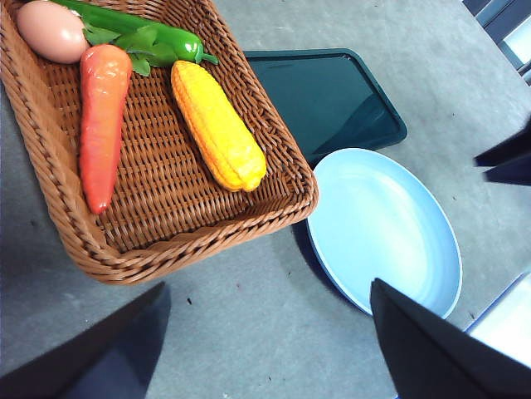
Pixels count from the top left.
Query: Which side of the image, right or left, is farther from the wicker basket at (170, 216)?
Result: Right.
Query: If I tell the robot to shift its gripper rightward in the camera frame, will that help it reach the green pepper at (187, 46)?
Result: No.
Query: If this picture were projected onto a screen, which side would the wicker basket at (170, 216) be on for the audience in front: left or right?
Result: Left.
